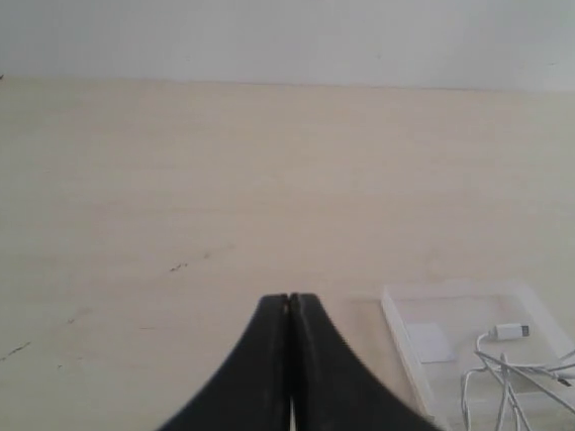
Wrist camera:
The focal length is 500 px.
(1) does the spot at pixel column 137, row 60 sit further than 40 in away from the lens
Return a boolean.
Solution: false
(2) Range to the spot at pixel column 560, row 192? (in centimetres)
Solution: 51.2 cm.
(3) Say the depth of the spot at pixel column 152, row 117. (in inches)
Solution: About 22.4 in.
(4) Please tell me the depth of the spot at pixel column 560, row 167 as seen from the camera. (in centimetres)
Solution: 55.5 cm from the camera.
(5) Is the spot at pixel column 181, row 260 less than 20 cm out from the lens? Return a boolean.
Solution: false
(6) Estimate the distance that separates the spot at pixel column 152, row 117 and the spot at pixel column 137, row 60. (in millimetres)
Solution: Best guess: 114 mm.
